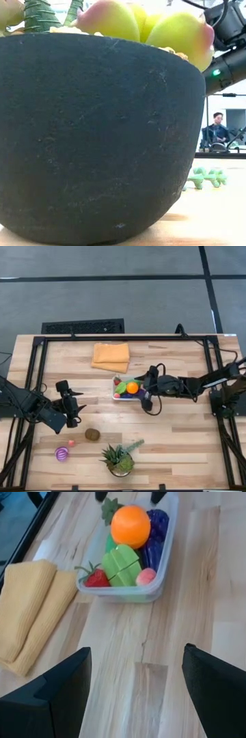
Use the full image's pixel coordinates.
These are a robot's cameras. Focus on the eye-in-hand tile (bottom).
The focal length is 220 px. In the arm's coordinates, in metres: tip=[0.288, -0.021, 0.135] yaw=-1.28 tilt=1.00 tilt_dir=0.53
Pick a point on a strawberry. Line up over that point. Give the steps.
Strawberry: at (97, 577)
Going straight down, the gripper lands at: (176, 715)
Offset right in the picture ≈ -0.068 m
Offset up in the picture ≈ 0.160 m
Picture right, in the arm's axes = (cos(yaw), sin(yaw)) = (cos(-1.28), sin(-1.28)) = (0.287, -0.958)
Picture up, in the arm's axes = (-sin(yaw), cos(yaw)) = (0.958, 0.287)
Move = offset right × picture right + offset up × picture up = -0.068 × (0.287, -0.958) + 0.160 × (0.958, 0.287) = (0.134, 0.111) m
Goal = tip + move = (0.288, -0.021) + (0.134, 0.111) = (0.422, 0.090) m
Length of the move = √(0.134² + 0.111²) = 0.174 m
Lined up before moving (within 0.02 m)? 0.174 ≥ 0.02, so no
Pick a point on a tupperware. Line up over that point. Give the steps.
Tupperware: at (162, 563)
Going straight down, the gripper lands at: (176, 715)
Offset right in the picture ≈ 0.015 m, after correcting for the viewing angle (in raw pixels, the point is left of the landing spot)
Offset up in the picture ≈ 0.152 m
Picture right, in the arm's axes = (cos(yaw), sin(yaw)) = (cos(-1.28), sin(-1.28)) = (0.287, -0.958)
Picture up, in the arm's axes = (-sin(yaw), cos(yaw)) = (0.958, 0.287)
Move = offset right × picture right + offset up × picture up = 0.015 × (0.287, -0.958) + 0.152 × (0.958, 0.287) = (0.150, 0.029) m
Goal = tip + move = (0.288, -0.021) + (0.150, 0.029) = (0.438, 0.008) m
Length of the move = √(0.150² + 0.029²) = 0.153 m
Lined up before moving (within 0.02 m)? 0.153 ≥ 0.02, so no
